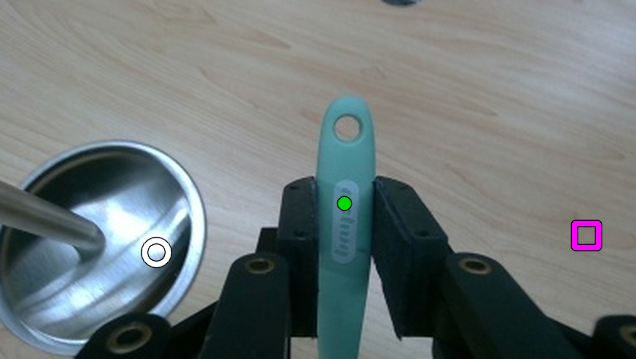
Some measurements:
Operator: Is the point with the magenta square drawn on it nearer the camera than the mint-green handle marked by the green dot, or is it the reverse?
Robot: the mint-green handle marked by the green dot
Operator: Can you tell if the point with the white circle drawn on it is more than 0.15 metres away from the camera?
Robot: yes
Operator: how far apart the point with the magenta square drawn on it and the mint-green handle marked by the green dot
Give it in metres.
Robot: around 0.241 metres
